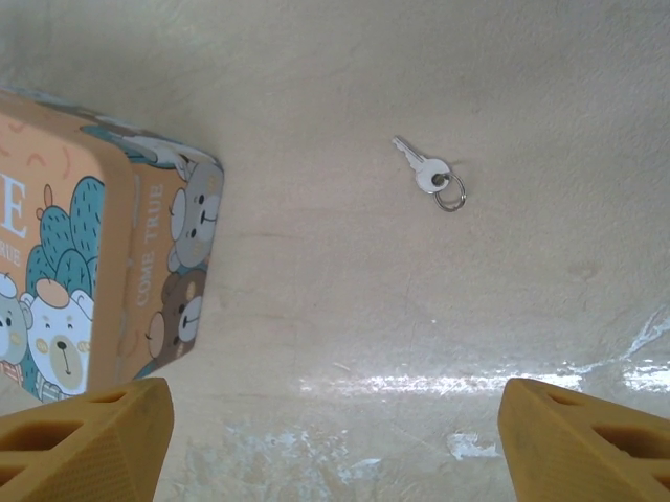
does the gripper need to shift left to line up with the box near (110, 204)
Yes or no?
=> Yes.
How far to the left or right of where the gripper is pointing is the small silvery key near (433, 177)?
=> For the small silvery key near (433, 177): 4.0 cm to the right.
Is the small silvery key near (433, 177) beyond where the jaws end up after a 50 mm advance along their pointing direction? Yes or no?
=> Yes.
